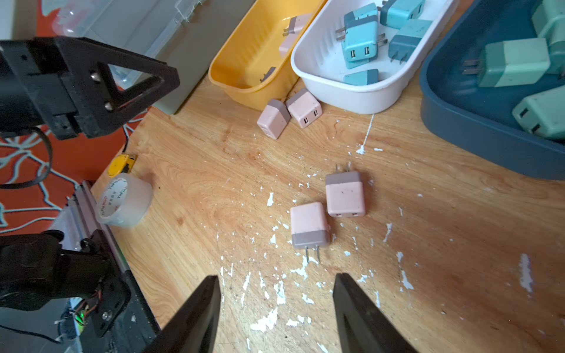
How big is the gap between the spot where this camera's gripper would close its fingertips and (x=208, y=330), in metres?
0.033

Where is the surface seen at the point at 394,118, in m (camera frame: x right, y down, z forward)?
(0.158, -0.066, 0.264)

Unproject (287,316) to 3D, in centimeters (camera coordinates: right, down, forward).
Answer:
(1.3, 15.4, 22.6)

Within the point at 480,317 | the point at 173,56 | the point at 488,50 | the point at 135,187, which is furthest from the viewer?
the point at 173,56

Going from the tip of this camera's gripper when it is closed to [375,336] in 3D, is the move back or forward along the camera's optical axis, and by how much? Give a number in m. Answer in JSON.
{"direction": "back", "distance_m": 0.032}

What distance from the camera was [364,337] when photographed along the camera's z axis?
69 millimetres

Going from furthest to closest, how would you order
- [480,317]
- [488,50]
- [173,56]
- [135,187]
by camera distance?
[173,56] → [135,187] → [488,50] → [480,317]

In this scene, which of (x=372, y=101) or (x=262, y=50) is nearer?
(x=372, y=101)

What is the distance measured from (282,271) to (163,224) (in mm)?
245

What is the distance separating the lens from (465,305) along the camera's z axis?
174mm

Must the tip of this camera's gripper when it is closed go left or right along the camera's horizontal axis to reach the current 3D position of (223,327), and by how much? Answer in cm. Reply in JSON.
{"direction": "left", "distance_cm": 6.7}

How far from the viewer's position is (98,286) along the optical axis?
1.145ft

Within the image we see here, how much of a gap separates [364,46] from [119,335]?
1.762ft

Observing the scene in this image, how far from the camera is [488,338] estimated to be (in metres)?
0.162

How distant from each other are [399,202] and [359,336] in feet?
0.623

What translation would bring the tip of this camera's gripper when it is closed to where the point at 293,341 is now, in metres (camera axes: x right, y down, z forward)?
(0.019, 0.121, 0.119)

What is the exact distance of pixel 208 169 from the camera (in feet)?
1.215

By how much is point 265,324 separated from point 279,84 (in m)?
0.310

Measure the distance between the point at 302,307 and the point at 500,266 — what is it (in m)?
0.188

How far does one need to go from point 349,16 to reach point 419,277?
1.127 feet

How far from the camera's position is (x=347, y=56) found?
28.5 cm

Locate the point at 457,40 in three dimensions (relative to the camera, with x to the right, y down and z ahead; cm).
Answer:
(20.1, -13.5, 21.8)

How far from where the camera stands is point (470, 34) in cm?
23.1

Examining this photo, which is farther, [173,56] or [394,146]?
[173,56]

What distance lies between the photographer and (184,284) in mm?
297

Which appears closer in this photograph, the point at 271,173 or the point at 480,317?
the point at 480,317

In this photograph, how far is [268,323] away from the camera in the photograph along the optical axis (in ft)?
0.757
